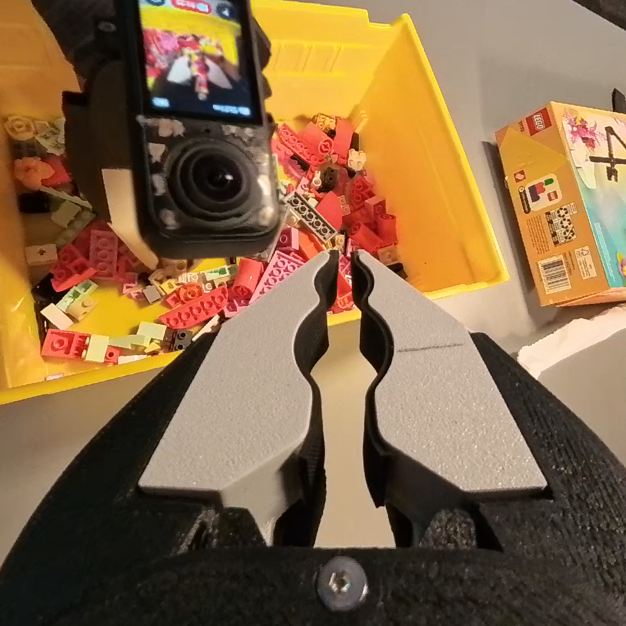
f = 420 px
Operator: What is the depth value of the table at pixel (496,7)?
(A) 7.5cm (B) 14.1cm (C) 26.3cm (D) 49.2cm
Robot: D
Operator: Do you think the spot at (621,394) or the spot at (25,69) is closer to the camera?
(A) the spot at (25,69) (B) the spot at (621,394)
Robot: A
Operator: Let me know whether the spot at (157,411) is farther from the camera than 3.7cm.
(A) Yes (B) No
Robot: A
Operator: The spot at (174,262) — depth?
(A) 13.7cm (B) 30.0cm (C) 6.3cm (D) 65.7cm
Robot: B
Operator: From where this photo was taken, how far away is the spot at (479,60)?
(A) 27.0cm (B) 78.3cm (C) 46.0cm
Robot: C
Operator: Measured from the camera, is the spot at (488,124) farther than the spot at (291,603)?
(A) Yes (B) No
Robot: A
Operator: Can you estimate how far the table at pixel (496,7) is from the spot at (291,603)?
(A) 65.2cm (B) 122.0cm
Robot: A
